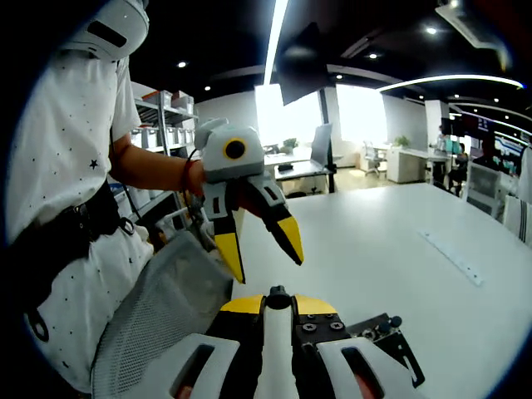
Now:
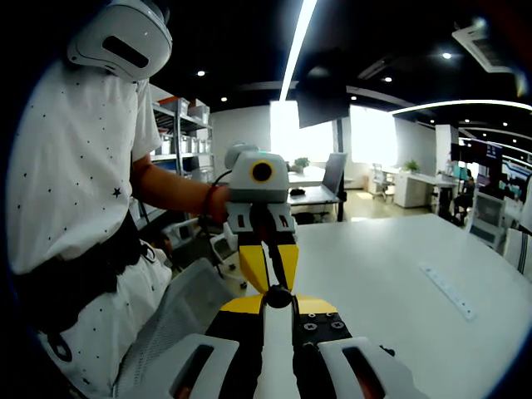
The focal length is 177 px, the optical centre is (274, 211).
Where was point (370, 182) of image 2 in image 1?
[361, 159]
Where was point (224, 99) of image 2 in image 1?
[207, 88]
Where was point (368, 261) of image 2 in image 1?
[363, 227]
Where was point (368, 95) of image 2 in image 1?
[353, 73]
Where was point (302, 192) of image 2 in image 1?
[290, 167]
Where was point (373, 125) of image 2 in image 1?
[361, 103]
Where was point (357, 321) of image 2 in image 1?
[357, 288]
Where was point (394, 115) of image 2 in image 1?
[381, 92]
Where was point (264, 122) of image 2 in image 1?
[250, 108]
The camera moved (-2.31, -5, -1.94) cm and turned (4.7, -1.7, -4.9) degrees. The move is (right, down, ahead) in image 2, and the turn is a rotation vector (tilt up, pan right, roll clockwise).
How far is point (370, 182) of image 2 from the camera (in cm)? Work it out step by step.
In image 1: (361, 159)
Lens distortion: too large to triangulate
Depth ≈ 432.3 cm
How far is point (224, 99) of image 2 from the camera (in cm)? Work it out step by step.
In image 1: (207, 88)
Lens distortion: too large to triangulate
Depth ≈ 380.1 cm
